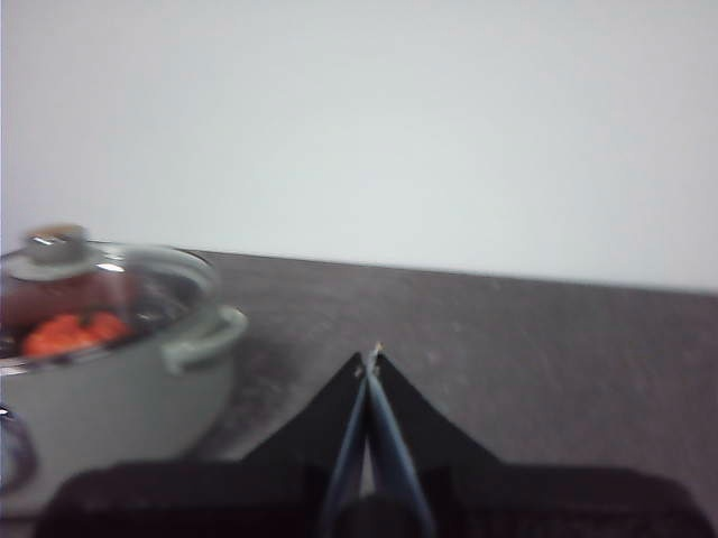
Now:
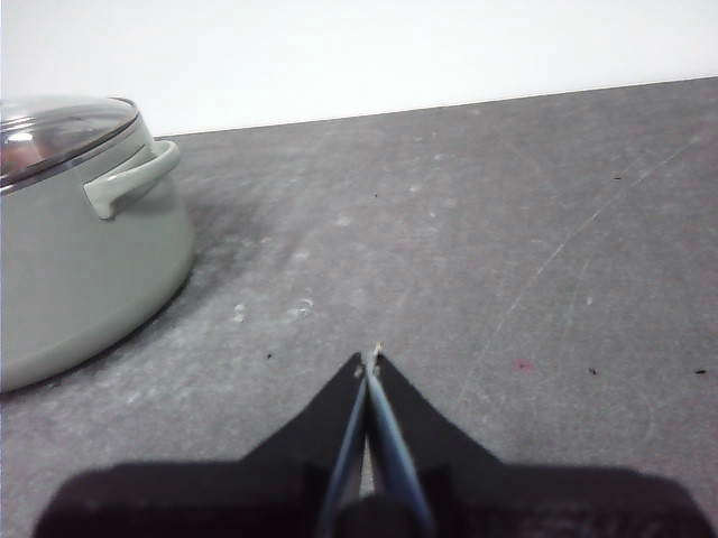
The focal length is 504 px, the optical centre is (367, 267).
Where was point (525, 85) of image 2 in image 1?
[542, 268]
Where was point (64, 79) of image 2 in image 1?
[139, 190]
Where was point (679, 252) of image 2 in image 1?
hidden
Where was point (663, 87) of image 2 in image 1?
[666, 295]
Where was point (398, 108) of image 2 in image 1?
[426, 265]
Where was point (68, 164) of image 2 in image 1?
[156, 332]
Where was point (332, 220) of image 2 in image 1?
hidden
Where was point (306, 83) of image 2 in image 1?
[349, 231]
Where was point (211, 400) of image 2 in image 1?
out of view
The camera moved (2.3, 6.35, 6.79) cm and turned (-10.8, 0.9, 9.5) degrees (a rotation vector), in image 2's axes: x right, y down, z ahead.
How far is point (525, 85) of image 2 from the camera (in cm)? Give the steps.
Same point in image 1: (542, 268)
Lens distortion: small
Corrected for the turn = (542, 268) rotated by (10.8, -0.9, -9.5) degrees = (527, 143)
Disparity in y = 143 − 85 = 58 px
Pixels from centre = 143 − 267 = -124 px
Depth = (focal length × move down − pixels from centre × move ahead) ÷ disparity = (504 × 6.35 − (-124) × 6.79) ÷ 58 = (3200.4 − (-841.96)) ÷ 58 = 4042.36 ÷ 58 = 69.7 cm
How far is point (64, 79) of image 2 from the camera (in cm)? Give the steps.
Same point in image 1: (139, 190)
Lens distortion: small
Corrected for the turn = (139, 190) rotated by (10.8, -0.9, -9.5) degrees = (102, 130)
Disparity in y = 130 − 79 = 51 px
Pixels from centre = 130 − 267 = -137 px
Depth = (focal length × move down − pixels from centre × move ahead) ÷ disparity = (504 × 6.35 − (-137) × 6.79) ÷ 51 = (3200.4 − (-930.23)) ÷ 51 = 4130.63 ÷ 51 = 81.0 cm
